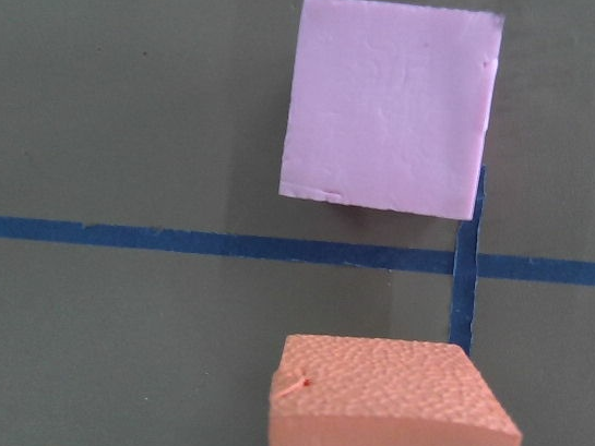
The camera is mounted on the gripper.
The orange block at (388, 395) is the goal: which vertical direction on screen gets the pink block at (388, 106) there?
down

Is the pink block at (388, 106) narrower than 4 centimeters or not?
no

